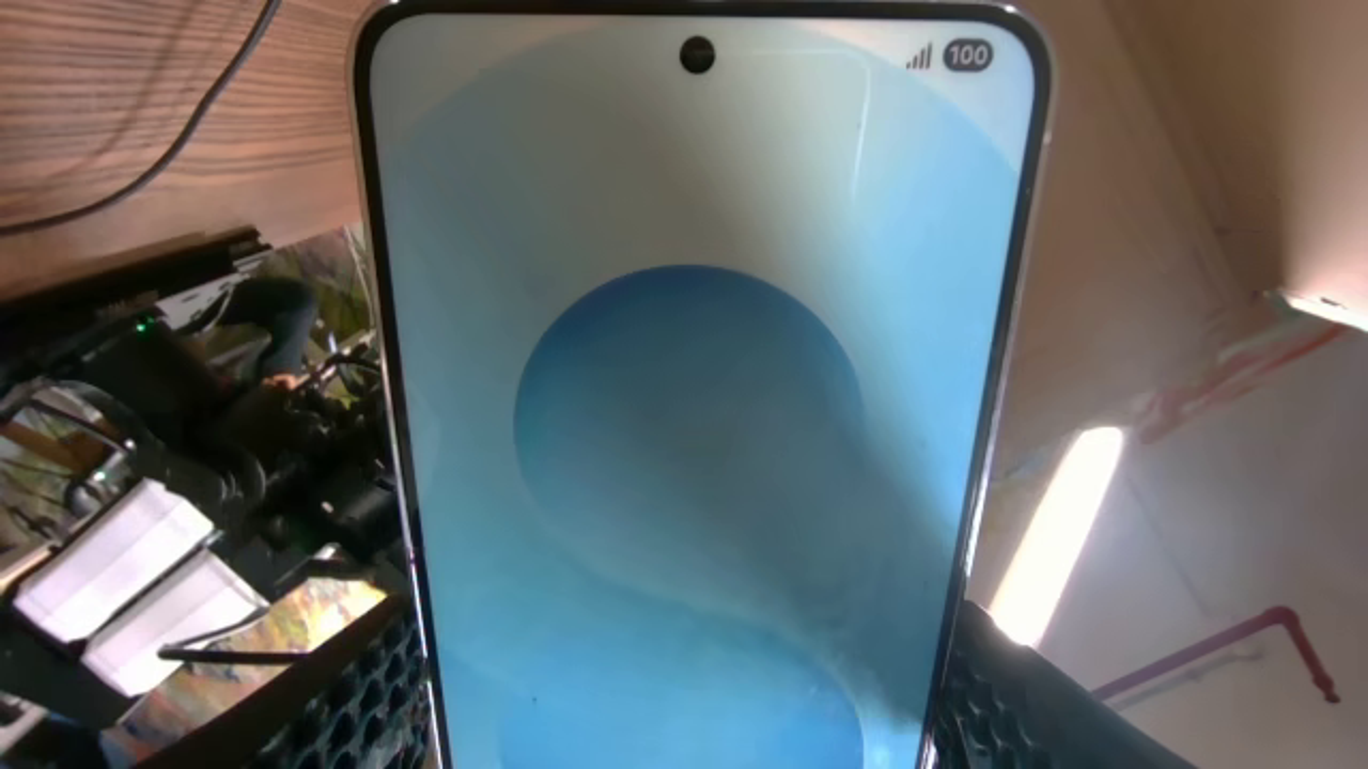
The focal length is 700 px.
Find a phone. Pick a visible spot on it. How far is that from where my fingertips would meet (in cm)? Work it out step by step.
Where the fingertips would meet: at (678, 632), depth ≈ 9.5 cm
Phone: at (700, 189), depth ≈ 7.1 cm
Forward = object depth - fingertip depth = 7.1 - 9.5 = -2.4 cm
Right of the fingertips ≈ 0.2 cm
Down from the fingertips ≈ -5.4 cm
Distance = sqrt(forward^2 + right^2 + down^2) = sqrt((-2.4)^2 + 0.2^2 + (-5.4)^2) = 5.9 cm
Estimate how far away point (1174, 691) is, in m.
2.416
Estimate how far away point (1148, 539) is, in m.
2.389
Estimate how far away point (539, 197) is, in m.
0.071
